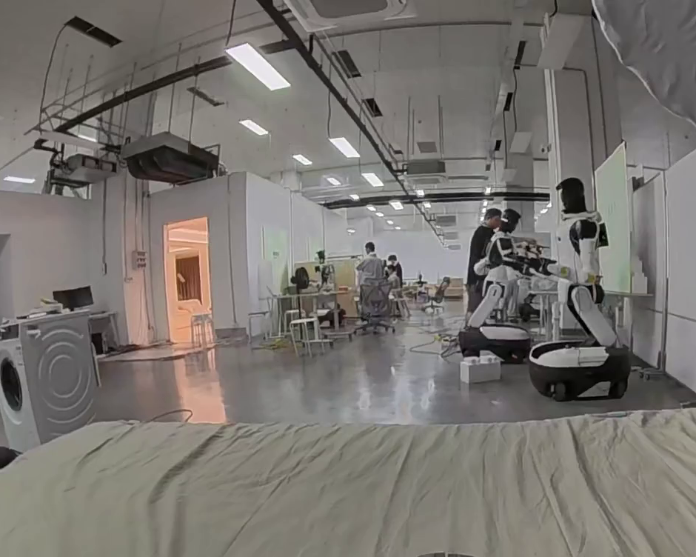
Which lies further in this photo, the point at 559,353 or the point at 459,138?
the point at 459,138

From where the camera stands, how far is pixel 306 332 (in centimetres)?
555.1

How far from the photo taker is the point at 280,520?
0.57 m

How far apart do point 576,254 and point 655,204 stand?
4.324ft

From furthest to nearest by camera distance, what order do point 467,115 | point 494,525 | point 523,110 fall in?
point 467,115
point 523,110
point 494,525

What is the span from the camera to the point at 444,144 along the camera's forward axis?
7605mm

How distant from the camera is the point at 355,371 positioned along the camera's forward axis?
4.14 meters

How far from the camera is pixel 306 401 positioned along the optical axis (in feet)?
10.82

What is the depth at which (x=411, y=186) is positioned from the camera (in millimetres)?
7660

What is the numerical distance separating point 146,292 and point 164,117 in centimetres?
307.5

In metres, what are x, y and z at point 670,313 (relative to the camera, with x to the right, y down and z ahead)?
(2.478, 0.153, 2.609)

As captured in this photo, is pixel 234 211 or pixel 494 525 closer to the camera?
pixel 494 525

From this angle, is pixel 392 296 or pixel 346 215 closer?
pixel 392 296

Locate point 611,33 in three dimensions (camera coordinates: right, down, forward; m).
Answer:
(0.667, -0.750, 0.925)

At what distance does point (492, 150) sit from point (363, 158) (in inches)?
92.17

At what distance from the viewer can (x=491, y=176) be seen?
23.539ft

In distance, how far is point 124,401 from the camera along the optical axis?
12.436ft

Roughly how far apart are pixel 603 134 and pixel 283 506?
20.778 ft

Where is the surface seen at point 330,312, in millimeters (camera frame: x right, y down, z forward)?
(-263, 505, 6330)

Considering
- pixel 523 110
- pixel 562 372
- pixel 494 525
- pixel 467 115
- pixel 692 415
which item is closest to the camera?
pixel 494 525

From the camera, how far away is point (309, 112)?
7376 mm

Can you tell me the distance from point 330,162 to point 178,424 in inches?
288.13

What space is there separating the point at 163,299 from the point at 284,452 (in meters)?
7.22
